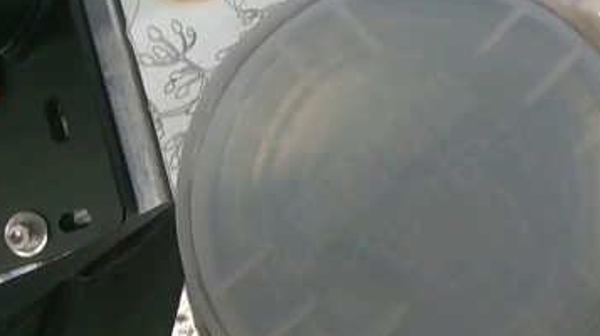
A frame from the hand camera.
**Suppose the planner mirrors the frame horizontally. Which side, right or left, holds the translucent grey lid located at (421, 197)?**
left

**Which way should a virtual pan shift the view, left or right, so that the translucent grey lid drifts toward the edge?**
left

